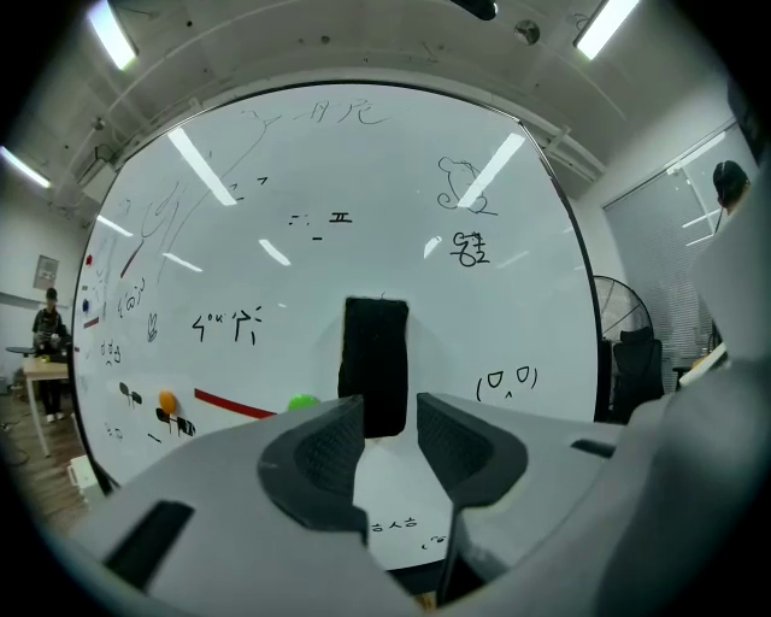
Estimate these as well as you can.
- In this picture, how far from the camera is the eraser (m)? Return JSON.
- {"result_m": 0.130}
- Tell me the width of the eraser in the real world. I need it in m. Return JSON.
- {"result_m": 0.051}
